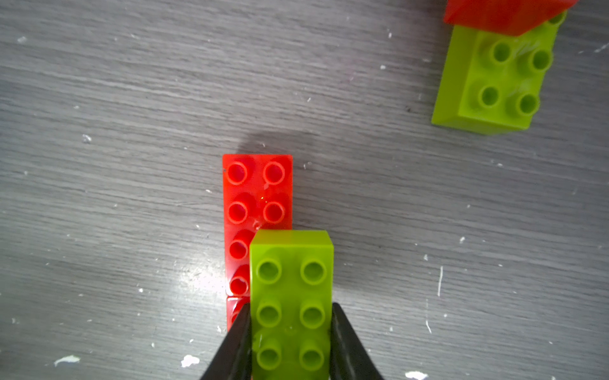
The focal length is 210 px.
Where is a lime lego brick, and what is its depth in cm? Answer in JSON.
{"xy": [290, 256], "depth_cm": 7.7}
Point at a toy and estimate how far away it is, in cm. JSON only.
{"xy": [257, 174], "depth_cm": 9.4}
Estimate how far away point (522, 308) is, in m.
0.12
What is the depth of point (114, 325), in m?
0.12
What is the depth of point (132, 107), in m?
0.11
